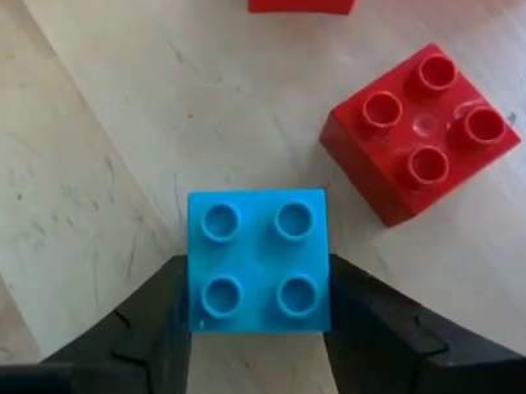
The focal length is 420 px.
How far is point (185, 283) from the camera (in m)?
0.09
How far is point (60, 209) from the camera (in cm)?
11.5
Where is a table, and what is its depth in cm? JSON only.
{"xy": [5, 223], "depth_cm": 11.5}
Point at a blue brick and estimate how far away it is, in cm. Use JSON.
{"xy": [259, 261], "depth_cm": 8.9}
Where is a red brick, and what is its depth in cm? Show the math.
Position in the image: (421, 132)
Edges: (377, 78), (455, 188)
Span in the image = √((455 − 377)² + (188 − 78)²) = 135 px
True span ≈ 2.9 cm
Depth = focal length × true span / span in the image = 420 × 2.9 / 135 = 9.0 cm
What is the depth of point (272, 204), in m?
0.09
